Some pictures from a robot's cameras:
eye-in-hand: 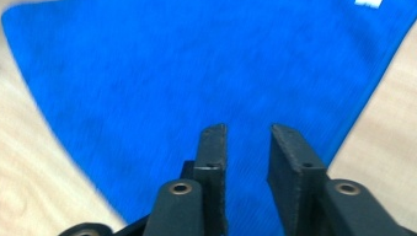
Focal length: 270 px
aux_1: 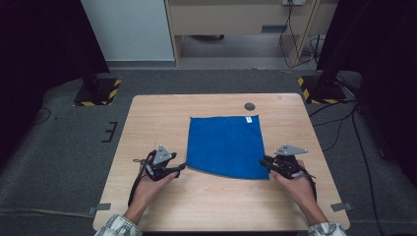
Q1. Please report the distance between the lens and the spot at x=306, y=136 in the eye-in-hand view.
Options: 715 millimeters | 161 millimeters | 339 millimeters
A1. 161 millimeters

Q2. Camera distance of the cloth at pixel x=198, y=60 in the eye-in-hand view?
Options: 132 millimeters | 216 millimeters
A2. 216 millimeters

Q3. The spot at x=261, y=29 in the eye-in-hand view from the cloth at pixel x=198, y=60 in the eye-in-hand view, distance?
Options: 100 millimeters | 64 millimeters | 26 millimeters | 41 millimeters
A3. 64 millimeters

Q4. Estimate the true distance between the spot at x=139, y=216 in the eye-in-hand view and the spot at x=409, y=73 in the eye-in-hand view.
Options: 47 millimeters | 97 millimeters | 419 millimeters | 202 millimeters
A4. 202 millimeters

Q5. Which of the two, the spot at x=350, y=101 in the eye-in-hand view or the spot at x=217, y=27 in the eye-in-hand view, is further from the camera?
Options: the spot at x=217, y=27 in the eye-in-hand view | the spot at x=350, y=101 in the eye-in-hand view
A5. the spot at x=217, y=27 in the eye-in-hand view

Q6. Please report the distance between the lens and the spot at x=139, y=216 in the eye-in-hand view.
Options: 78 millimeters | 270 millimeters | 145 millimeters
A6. 145 millimeters

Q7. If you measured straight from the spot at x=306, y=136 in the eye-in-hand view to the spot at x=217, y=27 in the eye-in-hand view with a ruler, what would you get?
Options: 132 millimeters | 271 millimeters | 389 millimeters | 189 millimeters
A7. 132 millimeters

